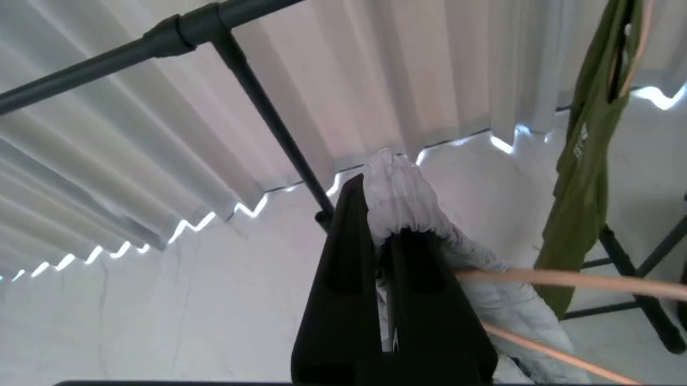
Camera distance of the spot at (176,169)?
approximately 58.7 in
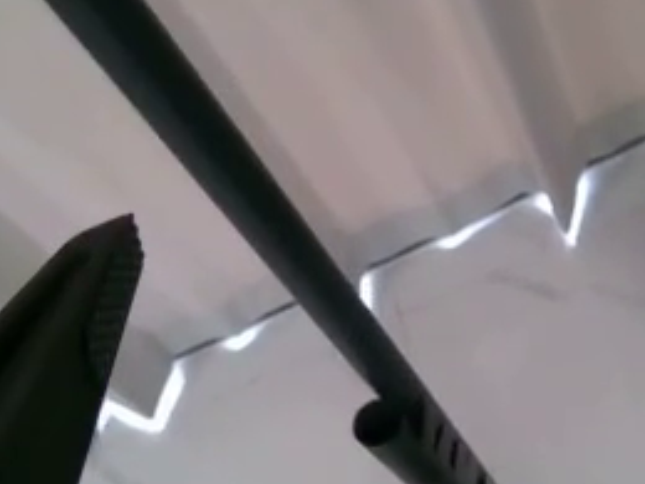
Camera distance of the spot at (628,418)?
approximately 42.7 in
